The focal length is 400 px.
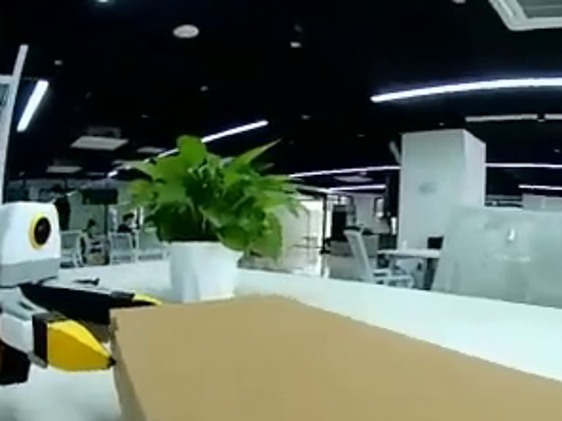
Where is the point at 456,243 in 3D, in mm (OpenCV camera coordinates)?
(482, 81, 1027)

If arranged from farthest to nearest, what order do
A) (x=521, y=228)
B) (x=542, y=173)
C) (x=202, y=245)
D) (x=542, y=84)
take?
(x=542, y=173) → (x=542, y=84) → (x=521, y=228) → (x=202, y=245)

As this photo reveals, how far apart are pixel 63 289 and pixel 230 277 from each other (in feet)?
1.739

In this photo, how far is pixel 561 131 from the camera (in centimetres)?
447.3

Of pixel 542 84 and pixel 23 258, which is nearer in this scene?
pixel 23 258

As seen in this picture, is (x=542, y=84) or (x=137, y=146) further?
(x=137, y=146)

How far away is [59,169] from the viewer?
5.846m

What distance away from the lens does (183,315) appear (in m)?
0.219

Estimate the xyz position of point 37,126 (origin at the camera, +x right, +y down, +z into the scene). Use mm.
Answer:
(-3434, -1345, 4780)

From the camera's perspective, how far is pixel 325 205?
575.0 centimetres

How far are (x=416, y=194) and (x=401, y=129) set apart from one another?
3.227 feet

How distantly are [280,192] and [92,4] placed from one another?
9.687 feet

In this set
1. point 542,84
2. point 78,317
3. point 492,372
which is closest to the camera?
point 492,372

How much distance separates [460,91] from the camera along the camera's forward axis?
4.098 meters

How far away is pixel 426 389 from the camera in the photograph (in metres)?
0.118

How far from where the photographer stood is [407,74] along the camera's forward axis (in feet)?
12.339

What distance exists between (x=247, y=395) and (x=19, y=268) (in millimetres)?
244

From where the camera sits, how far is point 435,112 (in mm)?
4847

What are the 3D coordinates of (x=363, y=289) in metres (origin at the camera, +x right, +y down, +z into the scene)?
(0.219, 0.208, 1.031)

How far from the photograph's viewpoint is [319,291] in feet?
3.264

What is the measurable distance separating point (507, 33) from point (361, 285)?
2.723 m

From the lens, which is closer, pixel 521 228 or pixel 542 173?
pixel 521 228

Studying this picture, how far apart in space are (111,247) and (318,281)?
4.989m
